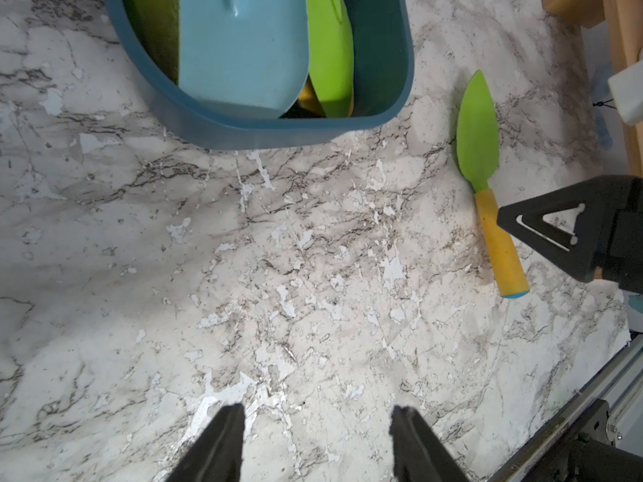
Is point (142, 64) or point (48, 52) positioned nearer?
point (142, 64)

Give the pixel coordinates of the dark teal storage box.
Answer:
[253, 128]

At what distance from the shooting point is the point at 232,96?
0.155 metres

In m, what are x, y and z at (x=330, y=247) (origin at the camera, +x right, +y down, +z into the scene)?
(0.007, 0.005, 0.238)

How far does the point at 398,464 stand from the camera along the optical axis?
86 millimetres

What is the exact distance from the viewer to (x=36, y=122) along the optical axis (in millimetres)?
154

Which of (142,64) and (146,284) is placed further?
(146,284)

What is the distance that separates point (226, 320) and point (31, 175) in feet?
0.397

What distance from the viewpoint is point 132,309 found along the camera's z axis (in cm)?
16.9

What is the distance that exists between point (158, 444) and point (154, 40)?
0.630 ft

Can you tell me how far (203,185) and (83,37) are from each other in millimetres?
93

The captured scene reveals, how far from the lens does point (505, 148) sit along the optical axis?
0.373m

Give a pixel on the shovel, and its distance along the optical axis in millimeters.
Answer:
[478, 138], 330 millimeters

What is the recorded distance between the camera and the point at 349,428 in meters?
0.235

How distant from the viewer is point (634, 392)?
0.509 m

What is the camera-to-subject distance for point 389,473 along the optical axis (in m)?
0.251

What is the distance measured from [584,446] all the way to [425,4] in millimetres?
491

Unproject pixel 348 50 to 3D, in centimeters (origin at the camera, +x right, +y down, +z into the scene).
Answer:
(1.8, -12.1, 21.5)

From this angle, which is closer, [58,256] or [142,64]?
[142,64]
